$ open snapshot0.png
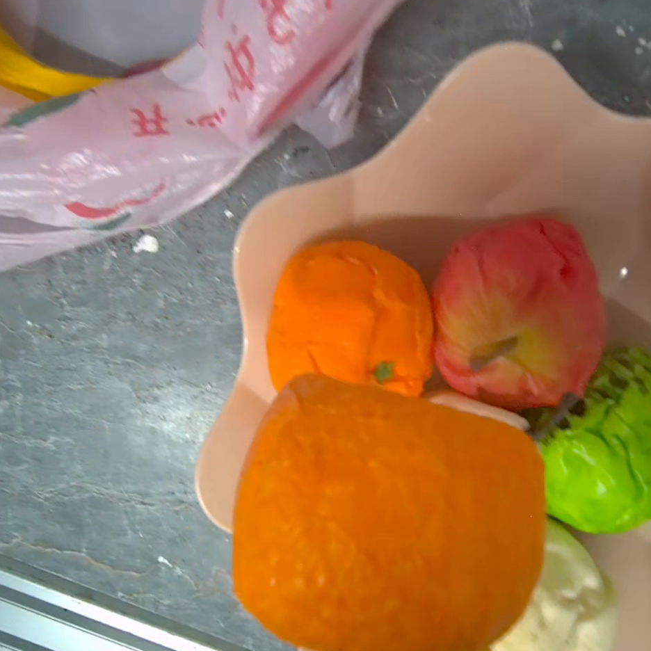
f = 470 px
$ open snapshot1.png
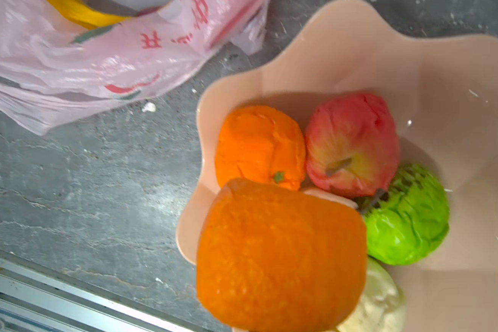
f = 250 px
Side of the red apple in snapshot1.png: right.
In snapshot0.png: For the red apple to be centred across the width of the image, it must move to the left.
